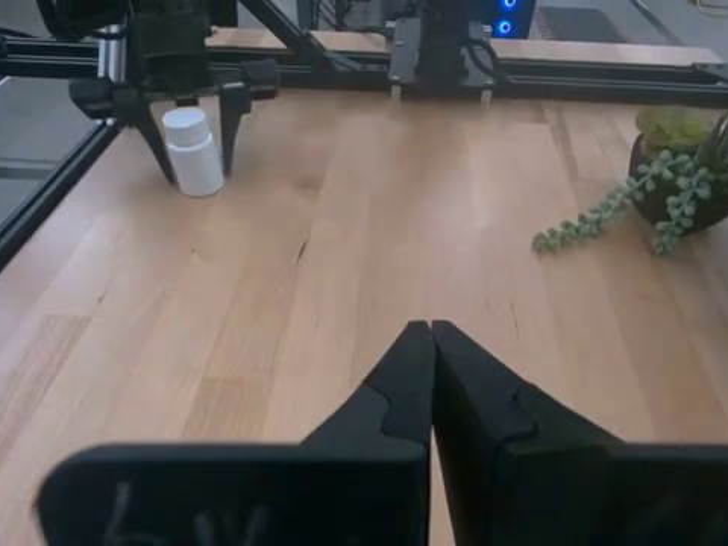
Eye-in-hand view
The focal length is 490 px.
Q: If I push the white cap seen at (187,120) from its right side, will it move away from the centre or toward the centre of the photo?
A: away from the centre
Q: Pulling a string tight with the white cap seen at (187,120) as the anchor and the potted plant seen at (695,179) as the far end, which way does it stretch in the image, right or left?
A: right
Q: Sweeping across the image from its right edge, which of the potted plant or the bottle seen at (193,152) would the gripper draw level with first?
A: the potted plant
